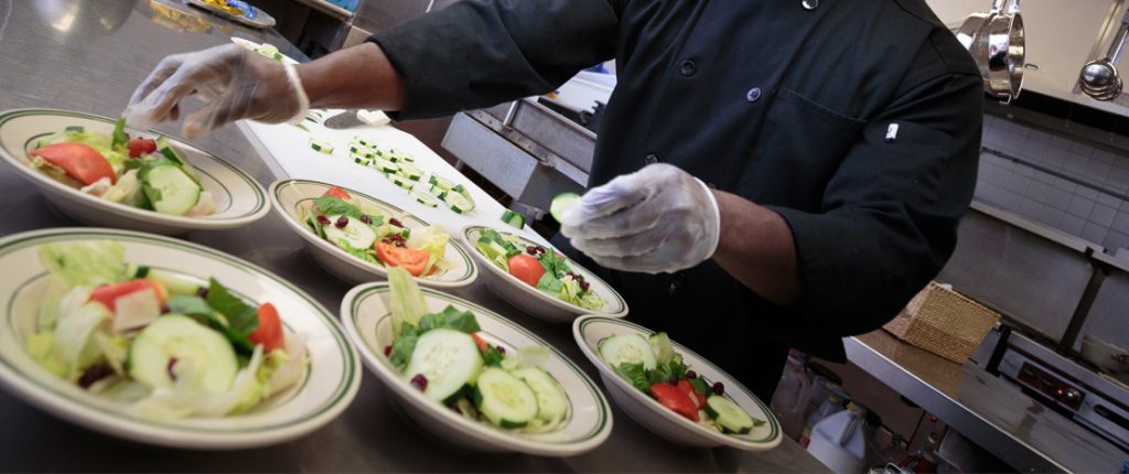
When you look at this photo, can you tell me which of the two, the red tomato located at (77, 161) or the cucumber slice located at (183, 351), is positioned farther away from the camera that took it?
The red tomato
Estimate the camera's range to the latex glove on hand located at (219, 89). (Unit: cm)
About 77.9 cm
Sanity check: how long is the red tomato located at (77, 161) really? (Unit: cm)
About 6.8 cm
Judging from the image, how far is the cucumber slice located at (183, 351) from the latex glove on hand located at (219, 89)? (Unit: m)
About 0.410 m
